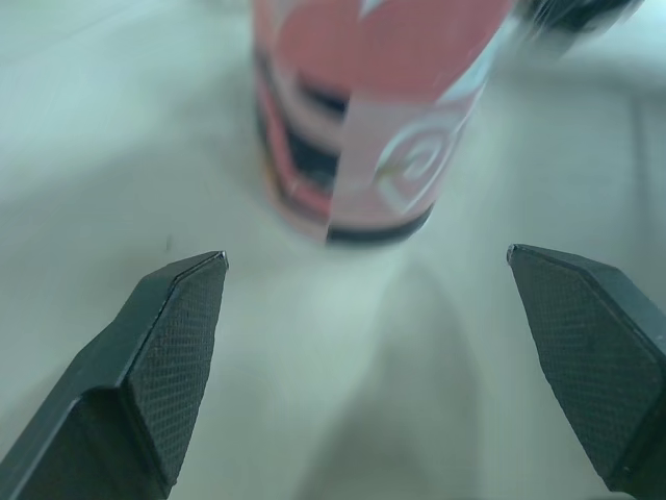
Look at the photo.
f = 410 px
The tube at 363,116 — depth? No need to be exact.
10 cm

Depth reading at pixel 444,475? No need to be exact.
10 cm

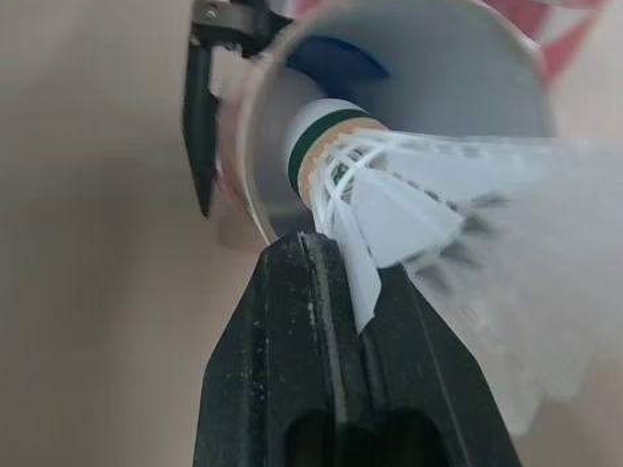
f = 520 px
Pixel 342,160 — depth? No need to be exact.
11 cm

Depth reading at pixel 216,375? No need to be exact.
6 cm

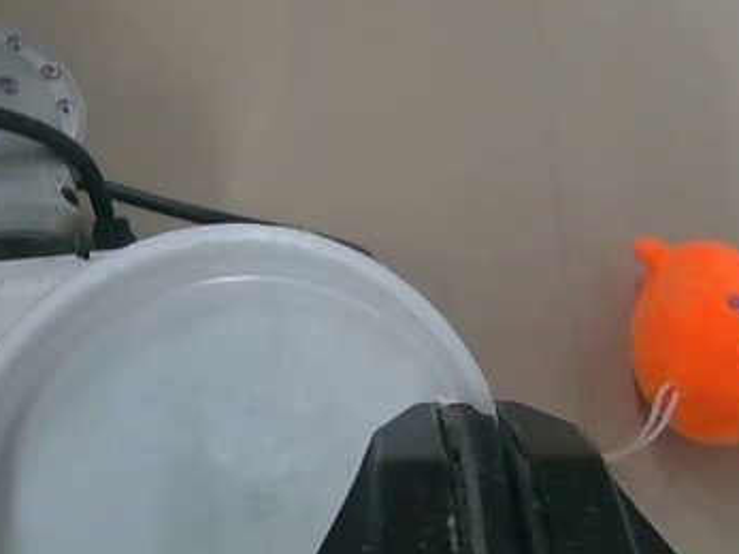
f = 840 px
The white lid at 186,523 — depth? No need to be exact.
10 cm

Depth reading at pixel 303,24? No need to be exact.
37 cm

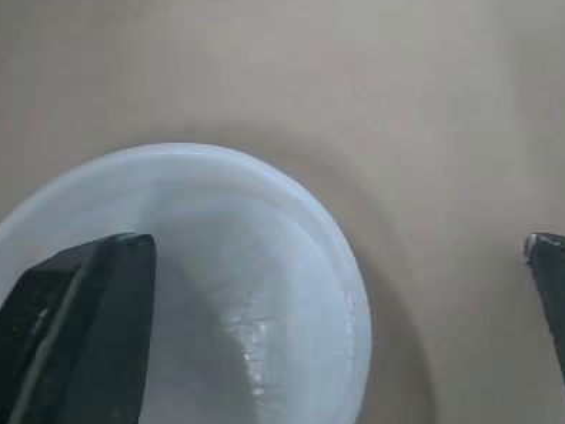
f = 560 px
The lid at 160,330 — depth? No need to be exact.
10 cm

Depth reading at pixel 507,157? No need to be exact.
11 cm

